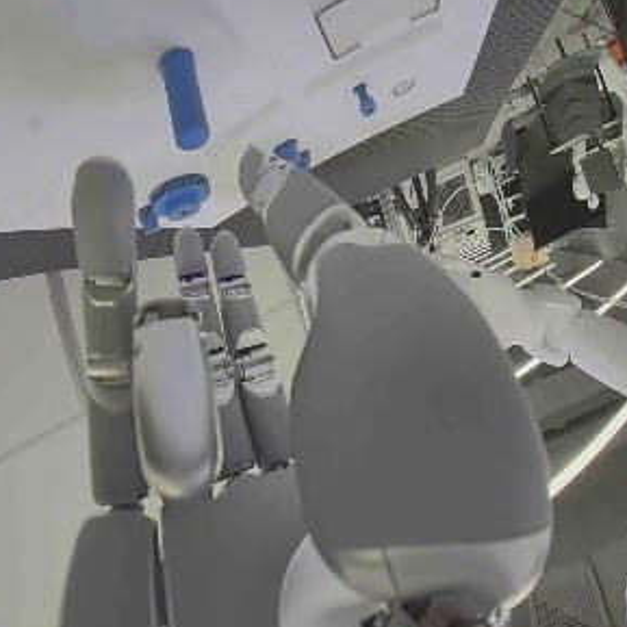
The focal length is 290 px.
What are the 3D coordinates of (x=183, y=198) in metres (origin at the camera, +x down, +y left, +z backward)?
(-0.082, 0.117, -0.238)

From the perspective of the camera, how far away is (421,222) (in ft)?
2.674

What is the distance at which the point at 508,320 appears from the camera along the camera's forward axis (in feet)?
1.280

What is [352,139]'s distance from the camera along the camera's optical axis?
1.025 feet

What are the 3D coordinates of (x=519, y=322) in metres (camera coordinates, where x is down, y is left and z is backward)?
(0.015, -0.323, -0.390)

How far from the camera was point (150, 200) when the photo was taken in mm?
235

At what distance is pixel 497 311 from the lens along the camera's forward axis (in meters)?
0.390

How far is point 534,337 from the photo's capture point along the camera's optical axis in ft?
1.284

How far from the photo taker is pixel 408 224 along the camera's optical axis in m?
0.846

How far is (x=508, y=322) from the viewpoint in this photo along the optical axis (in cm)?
39.1

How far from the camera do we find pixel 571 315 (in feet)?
1.216
